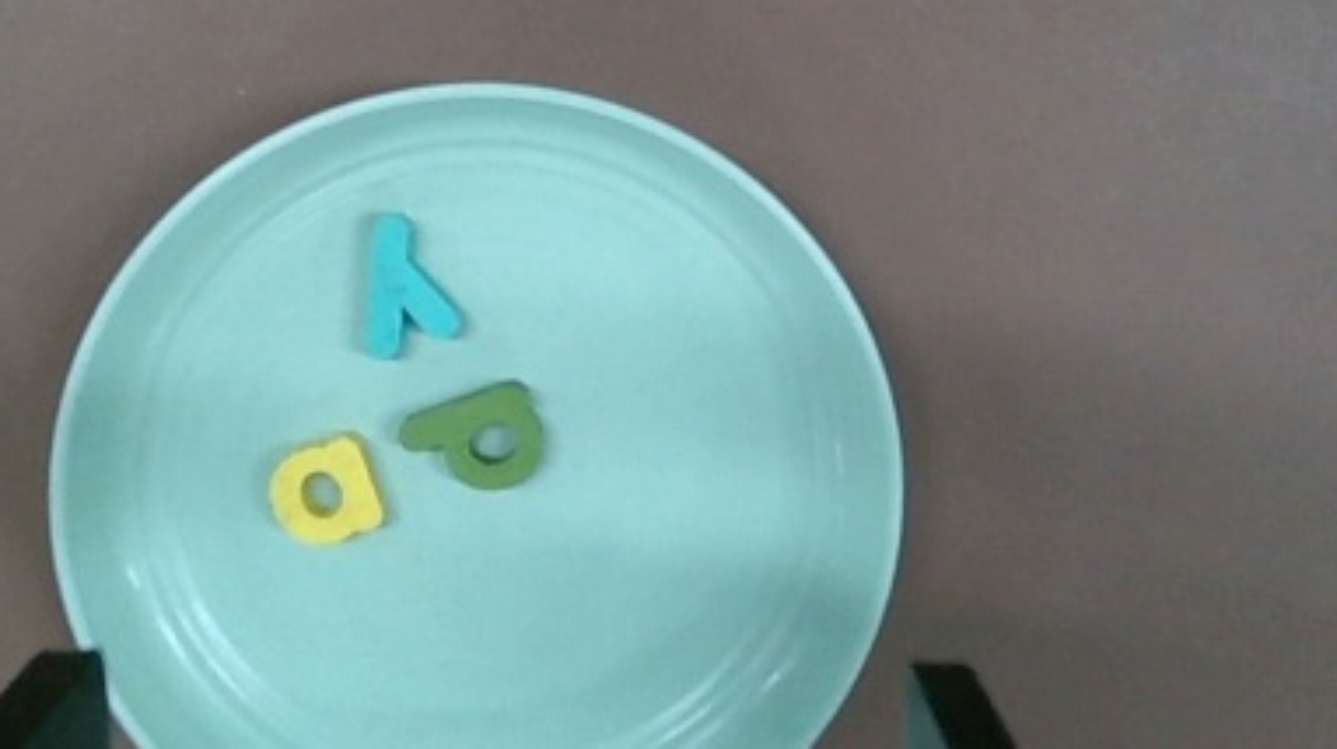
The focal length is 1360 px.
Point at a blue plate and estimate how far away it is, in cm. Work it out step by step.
Pixel: (502, 698)
Opposite edges: (54, 493), (897, 493)
Size in the image = 897 - 54 = 843 px
True size ~ 19.8 cm
Depth = focal length * true size / size in the image = 1360 * 19.8 / 843 = 31.9 cm
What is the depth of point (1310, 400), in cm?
35.0
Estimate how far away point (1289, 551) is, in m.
0.35
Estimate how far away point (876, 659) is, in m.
0.35
